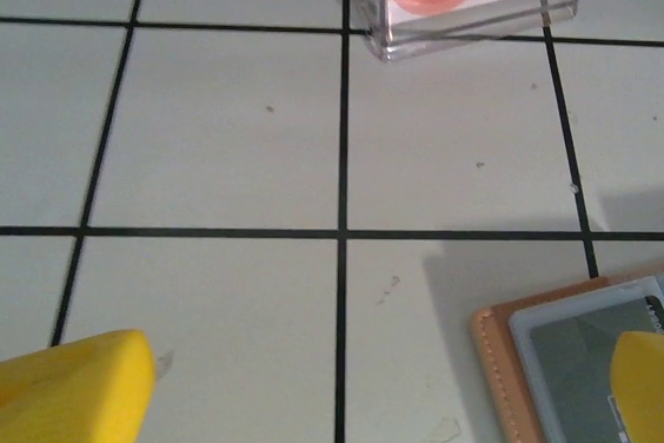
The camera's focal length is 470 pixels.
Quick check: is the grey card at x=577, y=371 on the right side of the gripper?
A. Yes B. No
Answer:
A
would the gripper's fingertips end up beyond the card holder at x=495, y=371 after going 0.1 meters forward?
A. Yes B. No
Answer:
A
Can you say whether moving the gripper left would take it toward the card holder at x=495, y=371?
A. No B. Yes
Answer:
A
